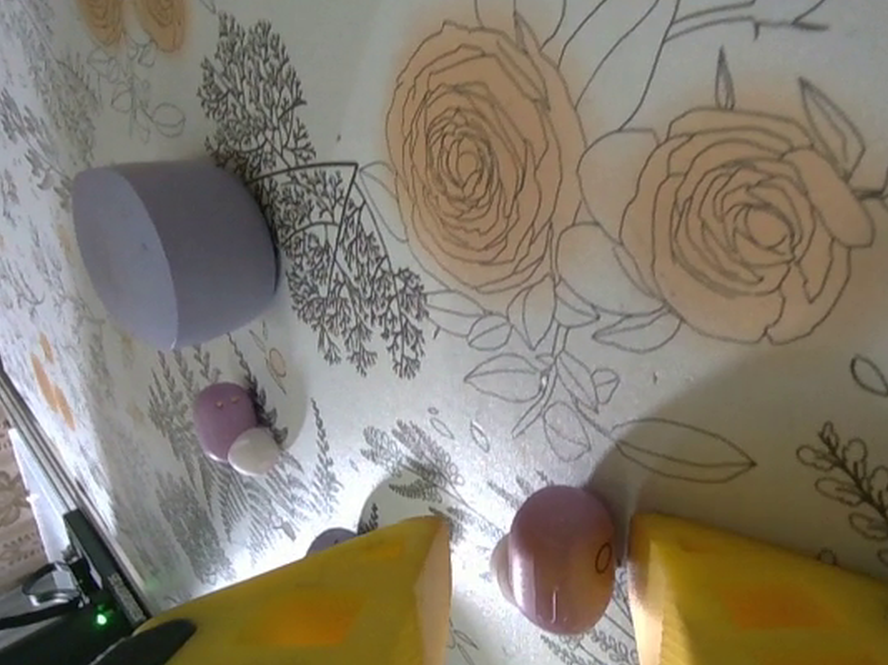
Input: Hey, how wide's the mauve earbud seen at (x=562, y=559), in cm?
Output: That'd be about 1.7 cm.
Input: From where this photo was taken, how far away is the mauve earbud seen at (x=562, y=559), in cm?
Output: Estimated at 8.8 cm.
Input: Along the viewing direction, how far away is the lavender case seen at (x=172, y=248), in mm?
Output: Depth: 123 mm.
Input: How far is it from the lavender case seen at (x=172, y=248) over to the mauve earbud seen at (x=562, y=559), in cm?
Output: Estimated: 9.3 cm.
